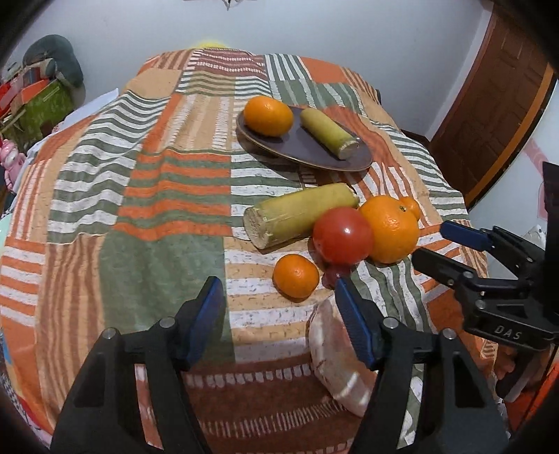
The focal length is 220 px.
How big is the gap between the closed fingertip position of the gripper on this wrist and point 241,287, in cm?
3.6

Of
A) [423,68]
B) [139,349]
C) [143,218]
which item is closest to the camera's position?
[139,349]

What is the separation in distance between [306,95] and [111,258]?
0.436 metres

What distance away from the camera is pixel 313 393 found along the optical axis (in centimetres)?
10.7

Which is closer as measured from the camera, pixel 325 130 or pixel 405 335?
pixel 405 335

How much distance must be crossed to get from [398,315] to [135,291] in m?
0.209

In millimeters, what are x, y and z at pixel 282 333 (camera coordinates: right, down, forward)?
(2, 75, 136)

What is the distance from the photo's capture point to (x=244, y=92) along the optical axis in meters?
0.356

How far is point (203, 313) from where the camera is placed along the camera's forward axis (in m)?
0.082

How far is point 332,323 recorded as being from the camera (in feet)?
0.420

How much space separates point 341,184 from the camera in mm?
205

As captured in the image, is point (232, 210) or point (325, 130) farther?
point (325, 130)

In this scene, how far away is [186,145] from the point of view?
227 mm

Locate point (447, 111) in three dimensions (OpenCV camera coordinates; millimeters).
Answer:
(1630, -1105, 1393)

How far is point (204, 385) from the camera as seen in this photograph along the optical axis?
0.319 ft

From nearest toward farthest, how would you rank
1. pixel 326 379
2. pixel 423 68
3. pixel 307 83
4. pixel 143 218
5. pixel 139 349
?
pixel 139 349, pixel 326 379, pixel 143 218, pixel 307 83, pixel 423 68

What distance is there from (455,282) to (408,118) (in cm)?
211.9

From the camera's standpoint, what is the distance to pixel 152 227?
16.4 cm

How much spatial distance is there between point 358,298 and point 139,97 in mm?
430

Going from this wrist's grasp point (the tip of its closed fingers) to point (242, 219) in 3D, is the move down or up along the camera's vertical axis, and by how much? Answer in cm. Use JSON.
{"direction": "up", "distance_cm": 3.9}

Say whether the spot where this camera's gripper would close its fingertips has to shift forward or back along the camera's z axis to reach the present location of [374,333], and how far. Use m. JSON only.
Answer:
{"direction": "back", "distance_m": 0.064}

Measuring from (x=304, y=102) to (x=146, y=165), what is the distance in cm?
31.7

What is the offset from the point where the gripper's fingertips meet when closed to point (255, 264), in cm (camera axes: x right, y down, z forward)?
(-1.9, -0.4, 3.4)

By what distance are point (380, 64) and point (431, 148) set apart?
110.4 centimetres

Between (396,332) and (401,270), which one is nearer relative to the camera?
(396,332)

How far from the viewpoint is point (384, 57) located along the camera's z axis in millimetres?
1054

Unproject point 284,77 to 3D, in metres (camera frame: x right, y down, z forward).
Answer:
(0.010, -0.356, 0.431)
